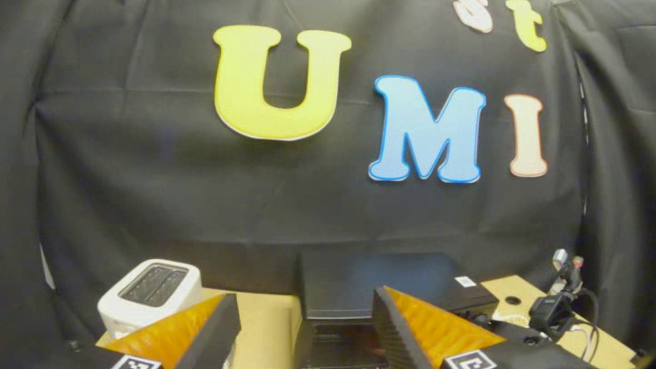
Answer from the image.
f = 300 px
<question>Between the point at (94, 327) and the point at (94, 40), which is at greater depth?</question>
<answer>The point at (94, 327)</answer>
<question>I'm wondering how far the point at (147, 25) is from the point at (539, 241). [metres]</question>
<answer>1.509 m</answer>
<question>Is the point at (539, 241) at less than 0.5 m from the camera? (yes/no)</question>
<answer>No</answer>
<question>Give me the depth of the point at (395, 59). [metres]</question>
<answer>0.709 m</answer>
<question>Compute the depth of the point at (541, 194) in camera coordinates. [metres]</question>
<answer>0.849 m</answer>
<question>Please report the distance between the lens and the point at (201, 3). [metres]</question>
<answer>0.574 m</answer>
